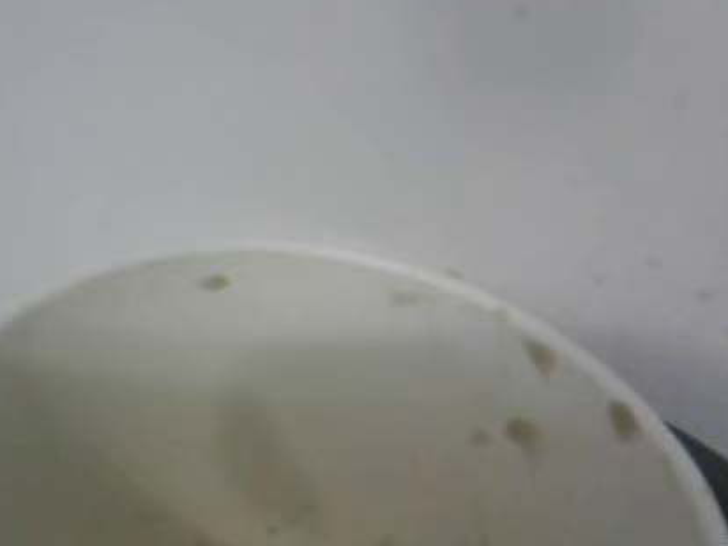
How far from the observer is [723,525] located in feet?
0.319

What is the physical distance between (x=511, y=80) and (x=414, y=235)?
0.028 metres

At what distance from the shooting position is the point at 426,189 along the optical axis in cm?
14.0

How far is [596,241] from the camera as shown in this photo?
0.139 m

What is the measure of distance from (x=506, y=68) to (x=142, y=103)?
0.056m

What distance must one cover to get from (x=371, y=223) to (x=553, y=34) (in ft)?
0.126

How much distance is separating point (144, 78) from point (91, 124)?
12mm

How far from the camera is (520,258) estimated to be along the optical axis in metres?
0.142

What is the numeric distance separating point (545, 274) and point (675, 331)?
0.021m

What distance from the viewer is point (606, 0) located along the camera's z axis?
12.5 cm

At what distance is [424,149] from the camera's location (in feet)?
0.452

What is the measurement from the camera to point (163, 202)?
0.147 meters

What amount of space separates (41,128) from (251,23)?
4.0 centimetres

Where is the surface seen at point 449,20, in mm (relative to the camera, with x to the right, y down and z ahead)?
(12, -36, 129)

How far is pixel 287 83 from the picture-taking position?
13.7 cm

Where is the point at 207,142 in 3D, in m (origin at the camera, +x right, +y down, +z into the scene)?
(-0.025, -0.021, 0.143)

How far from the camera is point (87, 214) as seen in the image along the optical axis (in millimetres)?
148

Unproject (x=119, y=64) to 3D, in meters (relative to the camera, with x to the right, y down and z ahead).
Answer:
(-0.038, -0.032, 0.140)
